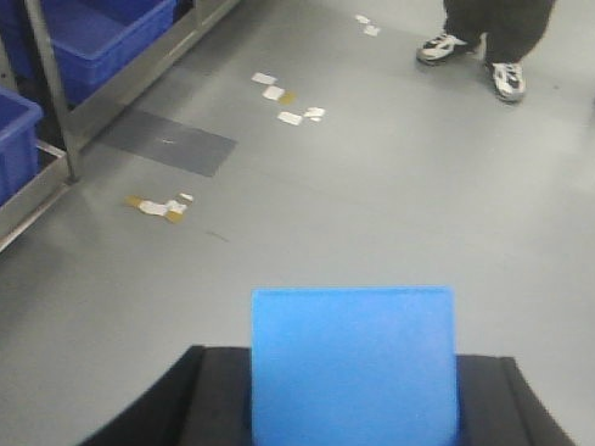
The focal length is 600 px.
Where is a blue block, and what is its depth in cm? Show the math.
Location: (354, 401)
Opposite edges: (253, 395), (457, 390)
Apparent size = √((457 - 253)² + (395 - 390)²) = 204 px
Physical size ≈ 3.6 cm
Depth = focal length · physical size / apparent size = 600 · 3.6 / 204 = 10.6 cm
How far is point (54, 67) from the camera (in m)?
1.227
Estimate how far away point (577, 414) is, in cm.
130.6
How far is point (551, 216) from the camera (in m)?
1.683
